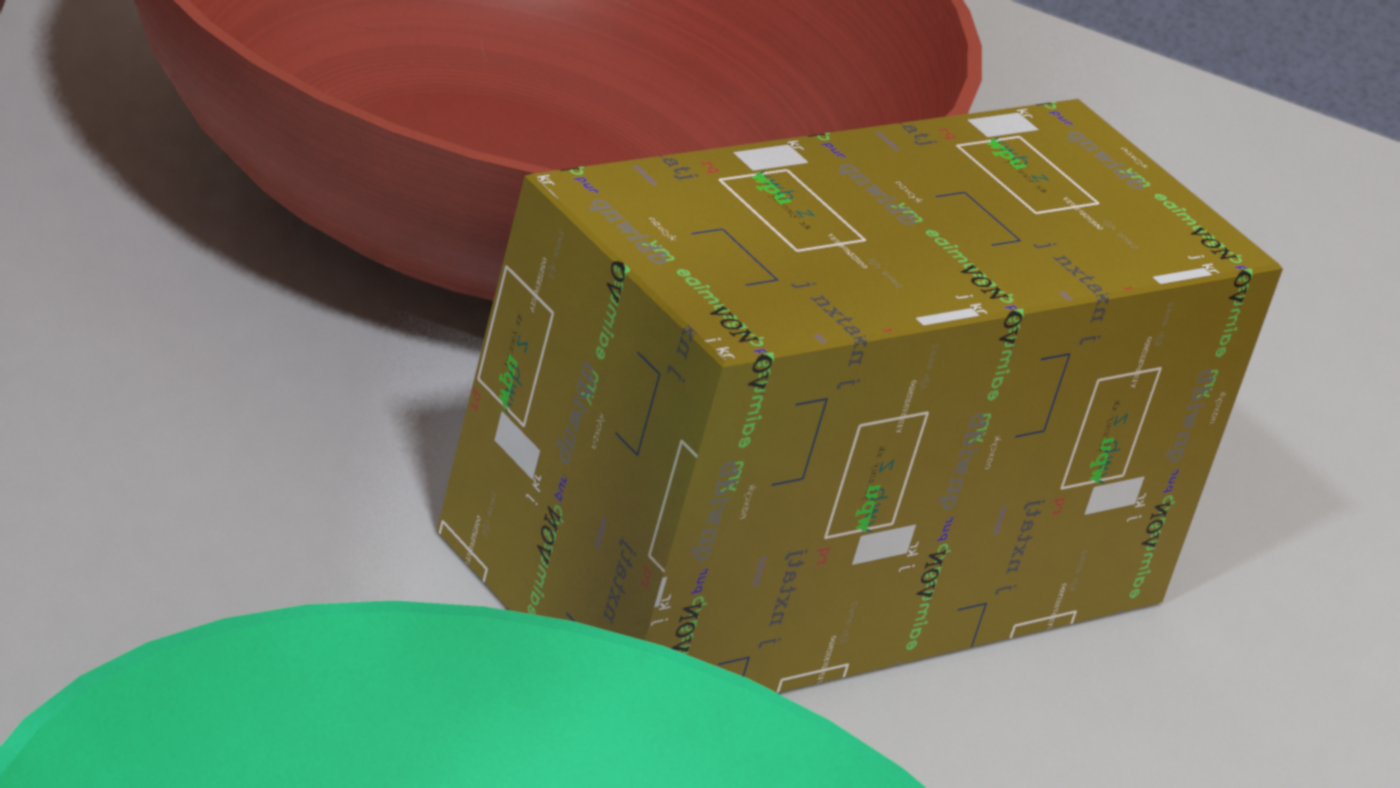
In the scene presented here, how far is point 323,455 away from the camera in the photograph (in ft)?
2.582

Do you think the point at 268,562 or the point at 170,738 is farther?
the point at 268,562

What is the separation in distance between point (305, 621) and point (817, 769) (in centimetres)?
8.6

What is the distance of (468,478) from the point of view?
76.3 centimetres

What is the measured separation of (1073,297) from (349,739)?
152mm

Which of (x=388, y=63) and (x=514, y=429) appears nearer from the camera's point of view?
(x=514, y=429)

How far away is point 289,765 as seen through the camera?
67.9cm

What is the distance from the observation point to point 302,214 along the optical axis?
82.2cm

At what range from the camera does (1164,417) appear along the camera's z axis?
0.777 metres

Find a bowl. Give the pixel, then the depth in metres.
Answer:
[529,98], 0.912 metres

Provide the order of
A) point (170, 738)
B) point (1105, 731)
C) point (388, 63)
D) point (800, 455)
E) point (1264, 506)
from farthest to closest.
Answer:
1. point (388, 63)
2. point (1264, 506)
3. point (1105, 731)
4. point (800, 455)
5. point (170, 738)

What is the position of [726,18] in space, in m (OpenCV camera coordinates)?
(0.006, -0.081, 0.922)

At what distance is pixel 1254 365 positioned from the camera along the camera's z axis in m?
0.898

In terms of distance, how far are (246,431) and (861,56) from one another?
180mm

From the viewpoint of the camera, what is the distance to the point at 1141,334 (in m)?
0.759

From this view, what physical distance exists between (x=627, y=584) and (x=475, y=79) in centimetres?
21.2

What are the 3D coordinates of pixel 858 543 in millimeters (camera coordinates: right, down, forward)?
(28, 26, 746)

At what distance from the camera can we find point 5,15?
89.7 cm
